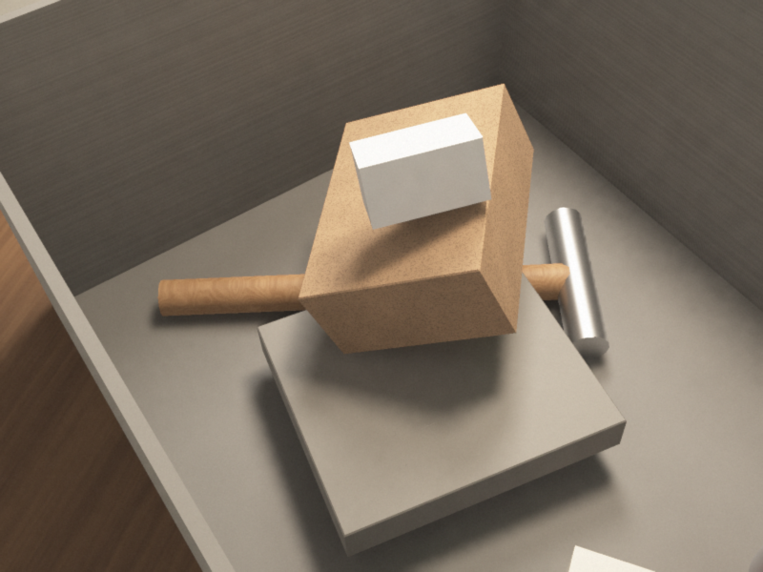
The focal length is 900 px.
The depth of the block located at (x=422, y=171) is 46 cm.
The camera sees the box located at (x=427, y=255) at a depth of 48 cm.
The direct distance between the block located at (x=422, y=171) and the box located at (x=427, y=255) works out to 5 cm.
